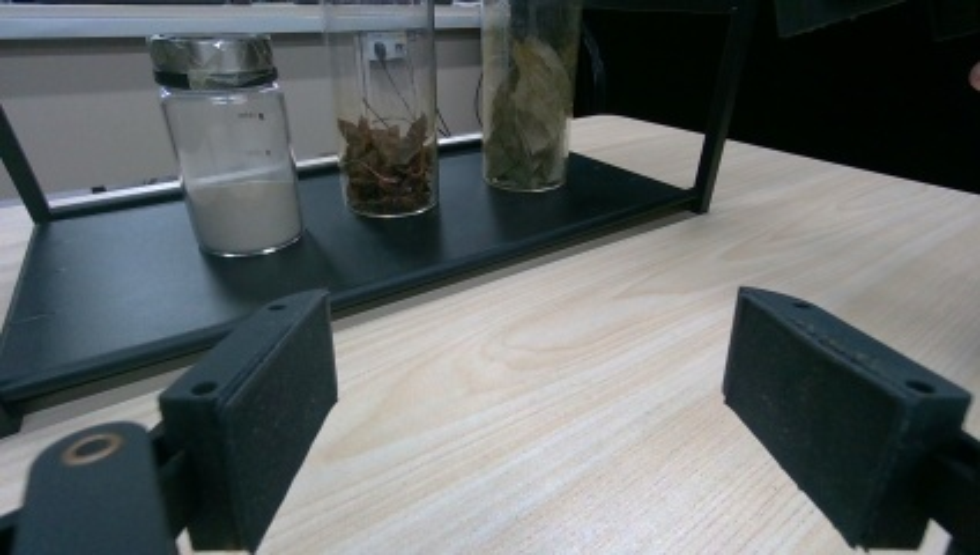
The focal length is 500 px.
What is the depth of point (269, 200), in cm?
26.3
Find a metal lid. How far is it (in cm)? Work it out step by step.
Position in the image: (199, 61)
Opposite edges: (212, 35), (212, 86)
Size in pixels = 86 - 35 = 51 px
Physical size: about 2.1 cm
Distance = focal length * physical size / size in pixels = 500 * 2.1 / 51 = 20.6 cm
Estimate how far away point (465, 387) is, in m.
0.194
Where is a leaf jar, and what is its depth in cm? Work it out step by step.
Position in the image: (380, 31)
Opposite edges: (336, 109), (435, 106)
Size in pixels = sqrt((435 - 336)^2 + (109 - 106)^2) = 99 px
Physical size: about 5.8 cm
Distance = focal length * physical size / size in pixels = 500 * 5.8 / 99 = 29.3 cm
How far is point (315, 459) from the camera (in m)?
0.163
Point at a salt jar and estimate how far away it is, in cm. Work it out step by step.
Position in the image: (223, 100)
Opposite edges: (207, 36), (257, 252)
Size in pixels = sqrt((257 - 207)^2 + (252 - 36)^2) = 222 px
Physical size: about 10.5 cm
Distance = focal length * physical size / size in pixels = 500 * 10.5 / 222 = 23.6 cm
